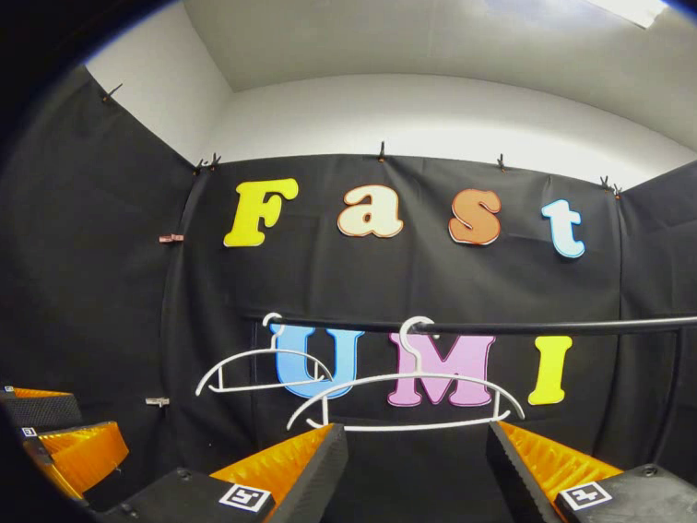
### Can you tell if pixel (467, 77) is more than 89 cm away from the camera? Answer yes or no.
Yes.

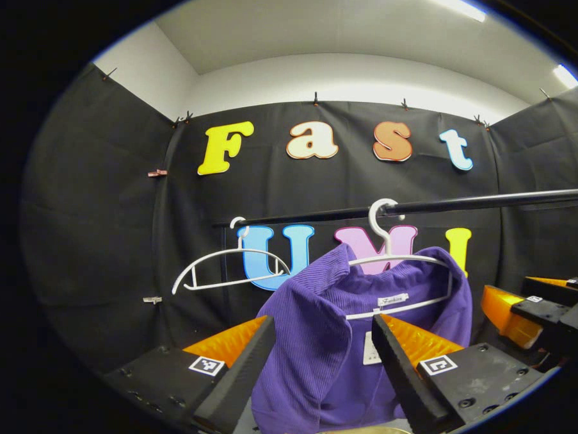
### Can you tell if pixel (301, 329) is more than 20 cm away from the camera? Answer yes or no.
Yes.

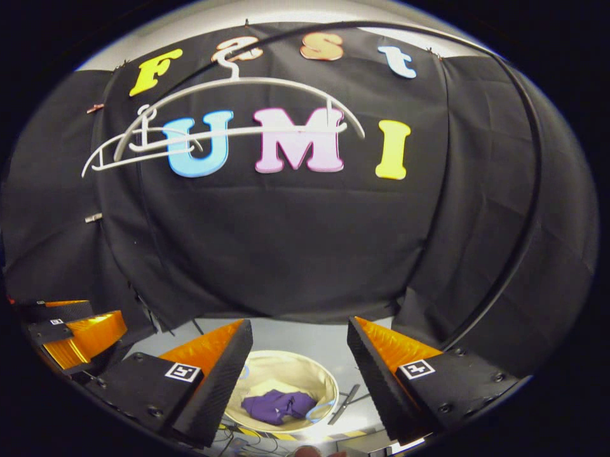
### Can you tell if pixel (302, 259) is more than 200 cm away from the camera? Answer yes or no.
No.

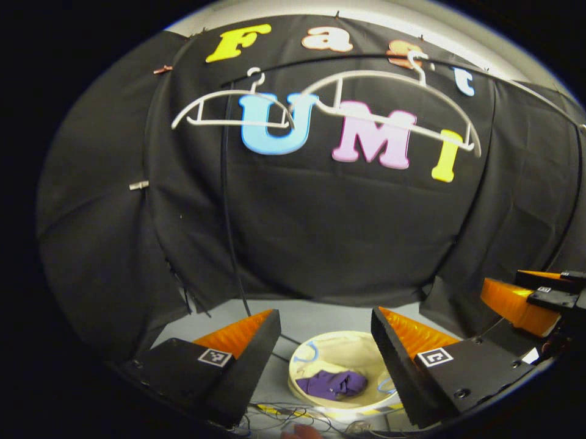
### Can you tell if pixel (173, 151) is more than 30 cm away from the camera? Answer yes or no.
Yes.

